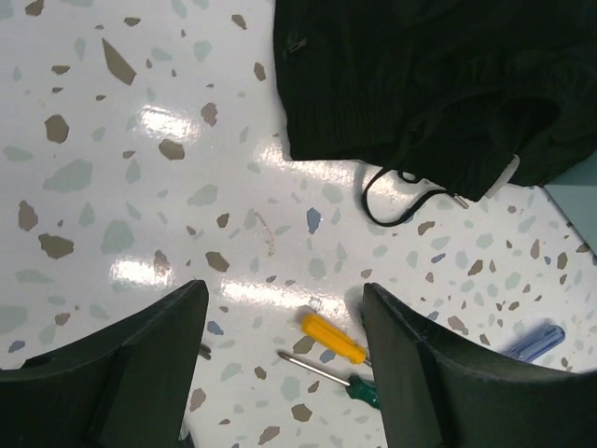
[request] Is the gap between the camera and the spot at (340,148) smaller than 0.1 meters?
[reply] no
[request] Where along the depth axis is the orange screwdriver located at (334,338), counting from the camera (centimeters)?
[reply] Roughly 30.9 centimeters from the viewpoint.
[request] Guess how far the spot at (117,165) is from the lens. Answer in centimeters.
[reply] 26.2 centimeters.
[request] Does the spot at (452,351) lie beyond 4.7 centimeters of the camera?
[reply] yes
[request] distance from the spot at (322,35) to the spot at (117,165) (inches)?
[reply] That's roughly 6.8 inches.
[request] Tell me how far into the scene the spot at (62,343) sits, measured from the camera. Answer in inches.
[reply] Approximately 10.6 inches.
